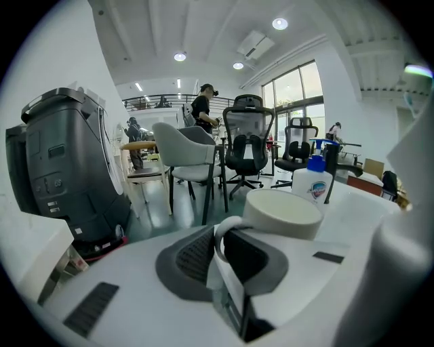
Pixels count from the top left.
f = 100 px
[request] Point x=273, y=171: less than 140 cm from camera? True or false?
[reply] false
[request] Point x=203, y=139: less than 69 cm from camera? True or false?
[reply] false
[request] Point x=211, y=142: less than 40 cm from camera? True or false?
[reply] false
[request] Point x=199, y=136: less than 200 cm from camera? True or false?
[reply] true
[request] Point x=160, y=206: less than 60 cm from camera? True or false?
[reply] false
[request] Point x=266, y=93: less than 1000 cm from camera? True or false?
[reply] true
